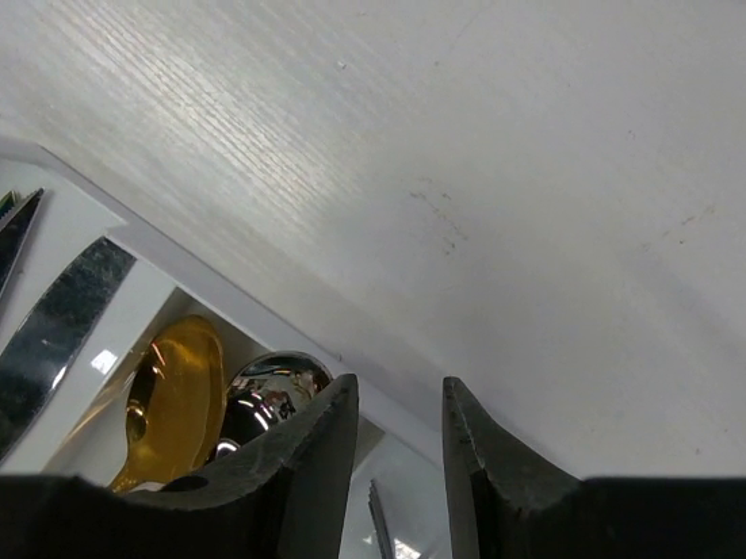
Q: How far is the gold spoon near (176,405) from the end effector fingertips? (Unit: cm) Format: JSON
A: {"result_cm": 6.9}
Q: How far past the fingertips, in the pointing direction, is the silver knife near (37,358)? (Unit: cm) Format: JSON
A: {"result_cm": 2.4}
Q: Which way should I jog the tool to line it up with the silver knife near (37,358), left or right? Format: JSON
A: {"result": "left"}
